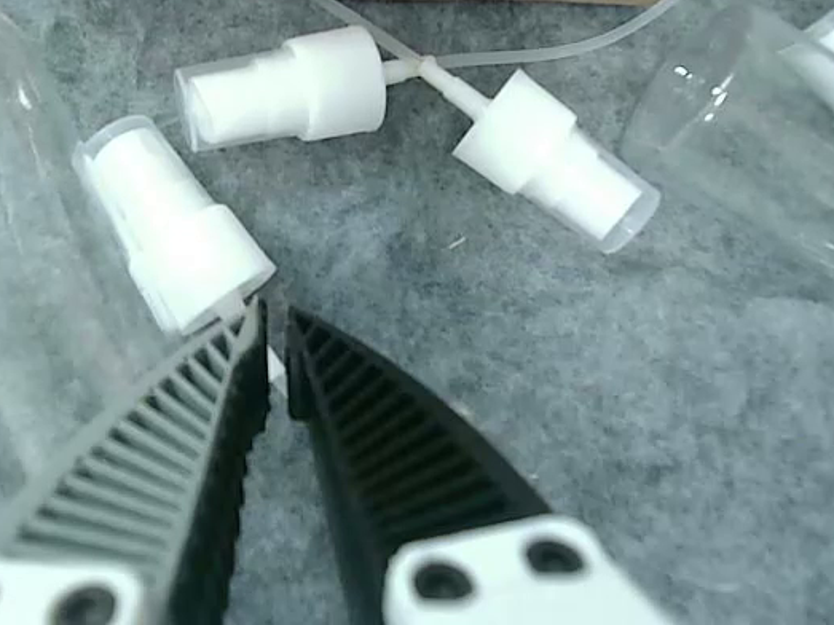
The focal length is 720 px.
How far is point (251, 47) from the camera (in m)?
0.152
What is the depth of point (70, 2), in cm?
15.0
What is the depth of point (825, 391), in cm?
15.5
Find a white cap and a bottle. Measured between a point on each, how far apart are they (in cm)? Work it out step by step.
White cap: at (313, 90), depth ≈ 14.0 cm
Bottle: at (19, 322), depth ≈ 13.8 cm
Offset across the image ≈ 7.2 cm
Depth offset = 14.0 - 13.8 = 0.2 cm
Straight-line distance = sqrt(offset across the image^2 + depth offset^2) = sqrt(7.2^2 + 0.2^2) = 7.2 cm
